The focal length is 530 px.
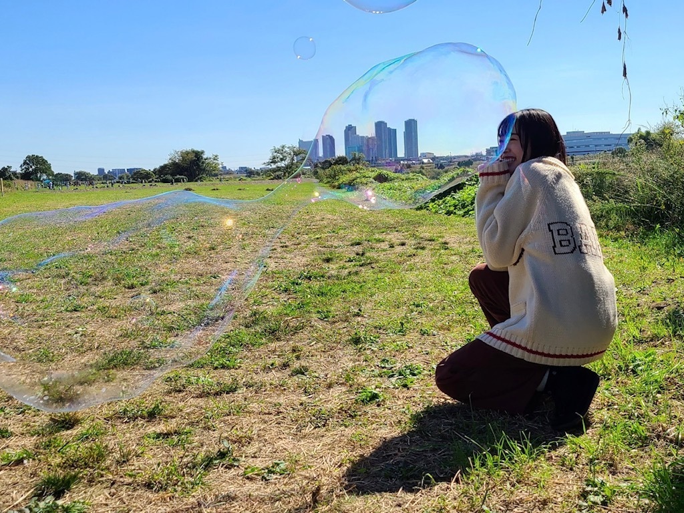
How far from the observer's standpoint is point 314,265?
7.72m

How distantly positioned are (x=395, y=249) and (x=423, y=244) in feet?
1.97

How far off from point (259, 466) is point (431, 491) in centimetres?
86

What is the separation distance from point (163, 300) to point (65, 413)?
151 cm

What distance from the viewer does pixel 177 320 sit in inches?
152

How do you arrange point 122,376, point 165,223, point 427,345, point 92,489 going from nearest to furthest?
point 92,489, point 122,376, point 427,345, point 165,223

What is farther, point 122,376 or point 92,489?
point 122,376

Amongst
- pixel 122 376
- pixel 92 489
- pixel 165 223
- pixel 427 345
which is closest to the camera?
pixel 92 489

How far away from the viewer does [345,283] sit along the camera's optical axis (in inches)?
251

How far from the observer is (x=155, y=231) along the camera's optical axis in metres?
4.60

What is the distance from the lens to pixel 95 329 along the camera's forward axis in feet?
14.4

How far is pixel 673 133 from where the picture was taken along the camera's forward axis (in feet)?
26.6

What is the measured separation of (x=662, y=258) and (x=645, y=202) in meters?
2.28

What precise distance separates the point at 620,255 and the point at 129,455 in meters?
6.15

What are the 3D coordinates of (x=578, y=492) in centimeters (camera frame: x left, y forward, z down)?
(-101, 224, 101)

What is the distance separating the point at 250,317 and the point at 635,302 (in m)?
3.55

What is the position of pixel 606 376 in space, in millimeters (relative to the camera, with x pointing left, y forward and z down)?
(-1667, 3299, 755)

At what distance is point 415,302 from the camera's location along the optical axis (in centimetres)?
533

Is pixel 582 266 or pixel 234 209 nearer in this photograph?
pixel 582 266

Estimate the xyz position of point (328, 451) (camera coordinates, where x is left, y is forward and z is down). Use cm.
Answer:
(7, 274, 101)

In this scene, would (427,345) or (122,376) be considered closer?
(122,376)

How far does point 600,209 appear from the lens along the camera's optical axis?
900 centimetres

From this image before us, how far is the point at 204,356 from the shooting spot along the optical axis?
164 inches
